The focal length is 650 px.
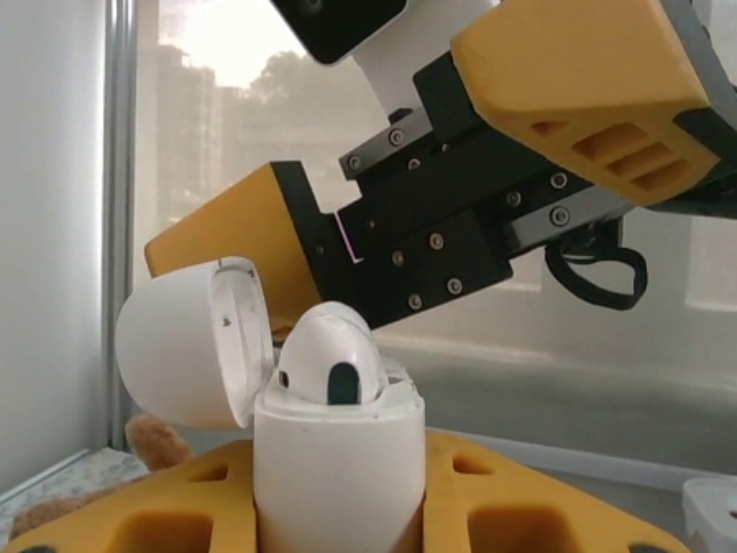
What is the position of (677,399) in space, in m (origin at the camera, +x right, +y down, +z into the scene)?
(0.347, 0.138, 0.760)

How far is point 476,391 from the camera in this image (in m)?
0.821

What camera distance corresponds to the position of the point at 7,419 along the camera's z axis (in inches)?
30.28

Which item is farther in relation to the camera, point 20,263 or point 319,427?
point 20,263

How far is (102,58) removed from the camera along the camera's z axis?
82.8 centimetres

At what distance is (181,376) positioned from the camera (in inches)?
3.59

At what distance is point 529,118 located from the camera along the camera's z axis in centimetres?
10.3

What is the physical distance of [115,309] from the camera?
871 mm

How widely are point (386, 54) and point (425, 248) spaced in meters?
0.067

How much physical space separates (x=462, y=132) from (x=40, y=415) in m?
0.808

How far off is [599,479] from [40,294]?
0.717 m

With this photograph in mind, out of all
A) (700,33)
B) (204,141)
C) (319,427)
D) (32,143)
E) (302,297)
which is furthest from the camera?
(204,141)

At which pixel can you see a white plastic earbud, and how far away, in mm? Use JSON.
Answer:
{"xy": [330, 361], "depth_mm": 79}

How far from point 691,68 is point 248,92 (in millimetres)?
788

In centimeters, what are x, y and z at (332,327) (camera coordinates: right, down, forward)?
(-0.5, 0.6, 8.2)

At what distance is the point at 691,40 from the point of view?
0.110m

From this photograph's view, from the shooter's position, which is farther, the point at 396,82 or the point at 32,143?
the point at 32,143

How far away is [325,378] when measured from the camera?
3.11 inches
